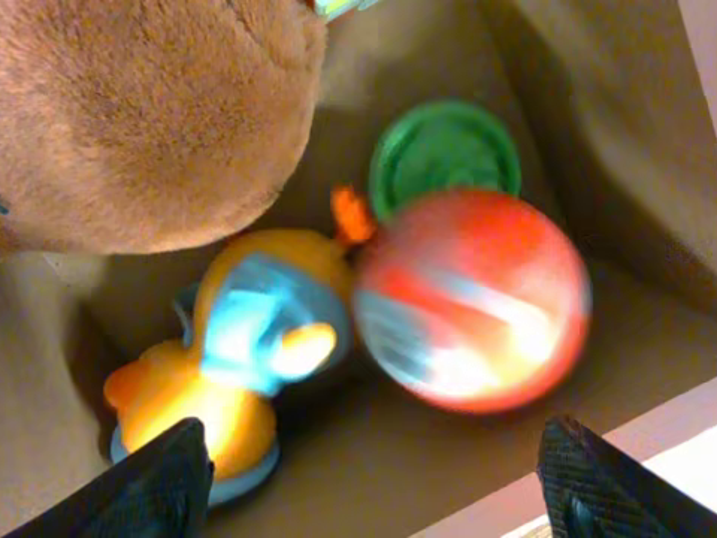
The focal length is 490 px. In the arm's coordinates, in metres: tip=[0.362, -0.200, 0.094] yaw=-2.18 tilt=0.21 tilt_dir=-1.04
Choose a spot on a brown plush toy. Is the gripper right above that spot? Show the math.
Brown plush toy: at (106, 114)
Going straight down, the gripper lands at: (360, 334)
Gap right in the image ≈ -0.050 m
Gap up in the image ≈ 0.061 m
Image right, in the arm's axes = (cos(yaw), sin(yaw)) = (cos(-2.18), sin(-2.18)) = (-0.572, -0.820)
Image up, in the arm's axes = (-sin(yaw), cos(yaw)) = (0.820, -0.572)
Move = gap right · image right + gap up · image up = -0.050 · (-0.572, -0.820) + 0.061 · (0.820, -0.572) = (0.079, 0.006) m
Goal = tip + move = (0.362, -0.200) + (0.079, 0.006) = (0.441, -0.194) m
Length of the move = √(0.079² + 0.006²) = 0.079 m
Lined up (within 0.02 m)? 0.079 ≥ 0.02, so no
